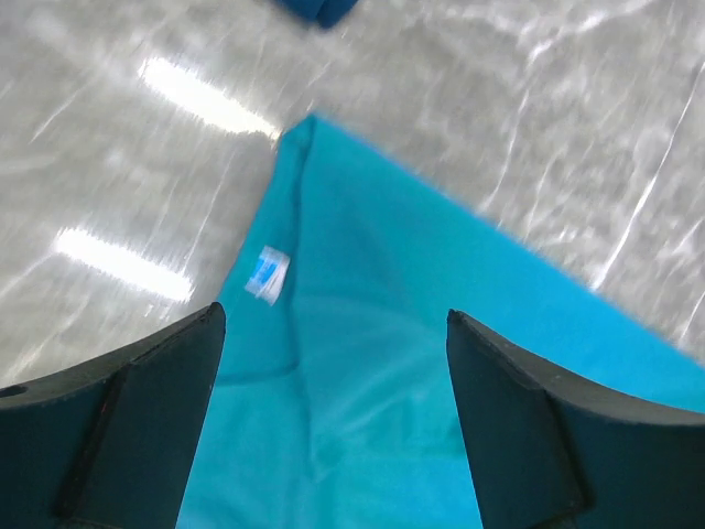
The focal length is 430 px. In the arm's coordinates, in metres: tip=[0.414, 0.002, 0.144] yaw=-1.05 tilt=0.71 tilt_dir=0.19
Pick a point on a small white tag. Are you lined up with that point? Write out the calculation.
Small white tag: pixel (266, 283)
Where the gripper would land if it went straight down: (287, 252)
Error right in the picture ≈ -0.014 m
Error up in the picture ≈ -0.020 m
Picture right, in the arm's axes = (cos(yaw), sin(yaw)) = (cos(-1.05), sin(-1.05)) = (0.498, -0.867)
Picture up, in the arm's axes = (-sin(yaw), cos(yaw)) = (0.867, 0.498)
Move = error right · picture right + error up · picture up = -0.014 · (0.498, -0.867) + (-0.020) · (0.867, 0.498) = (-0.024, 0.002) m
New position = tip + move = (0.414, 0.002) + (-0.024, 0.002) = (0.390, 0.004) m
Distance to move = √((-0.024)² + 0.002²) = 0.024 m
Lined up (within 0.02 m)? 0.024 ≥ 0.02, so no
